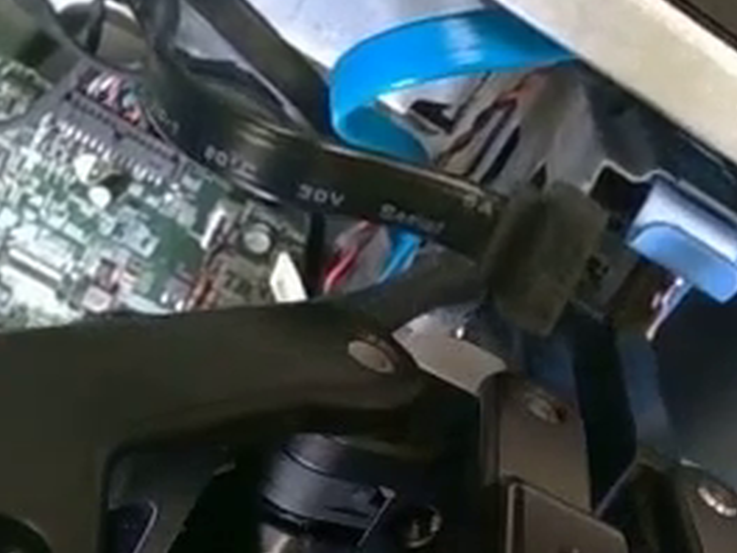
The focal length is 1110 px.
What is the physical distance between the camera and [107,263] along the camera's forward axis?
12.28 inches

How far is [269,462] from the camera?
10.7cm

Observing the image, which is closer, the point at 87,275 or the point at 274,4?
the point at 274,4

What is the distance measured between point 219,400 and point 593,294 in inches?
2.99

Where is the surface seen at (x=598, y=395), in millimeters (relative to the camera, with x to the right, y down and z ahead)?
(31, 16, 145)

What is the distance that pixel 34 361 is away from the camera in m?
0.09

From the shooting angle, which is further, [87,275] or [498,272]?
[87,275]

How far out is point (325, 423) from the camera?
0.10 metres

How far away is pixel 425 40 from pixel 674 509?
0.214 feet

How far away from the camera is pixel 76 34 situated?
29.1 cm

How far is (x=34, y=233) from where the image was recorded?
0.31 metres

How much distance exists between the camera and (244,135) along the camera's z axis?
108 millimetres

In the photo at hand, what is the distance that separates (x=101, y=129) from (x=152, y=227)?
0.092ft

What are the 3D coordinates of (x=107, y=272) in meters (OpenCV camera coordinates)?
(-0.069, 0.000, 0.313)

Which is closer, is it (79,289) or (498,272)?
(498,272)

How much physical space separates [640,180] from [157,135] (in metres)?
0.17

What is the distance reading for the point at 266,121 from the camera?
0.11 meters
